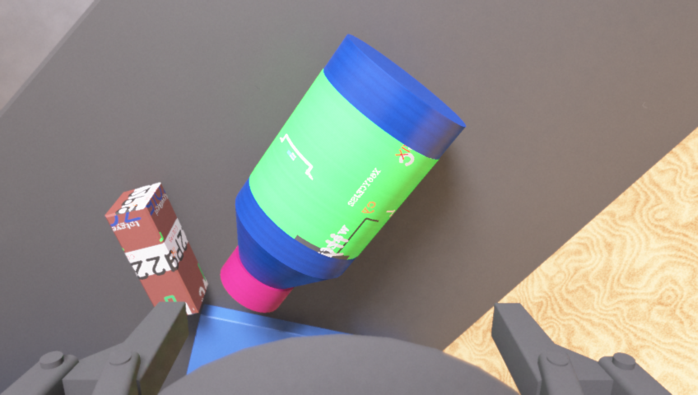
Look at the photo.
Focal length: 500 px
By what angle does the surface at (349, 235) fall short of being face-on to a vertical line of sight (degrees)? 25°
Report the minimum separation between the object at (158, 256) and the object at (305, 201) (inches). 0.8 in
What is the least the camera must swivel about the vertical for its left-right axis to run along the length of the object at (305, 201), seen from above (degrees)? 54°
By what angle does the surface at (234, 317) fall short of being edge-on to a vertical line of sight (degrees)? 2°
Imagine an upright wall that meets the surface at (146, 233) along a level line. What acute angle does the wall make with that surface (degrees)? 90°
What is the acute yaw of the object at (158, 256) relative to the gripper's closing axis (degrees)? 75°
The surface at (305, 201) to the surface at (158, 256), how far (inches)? 3.2 in
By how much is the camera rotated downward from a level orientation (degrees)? 64°
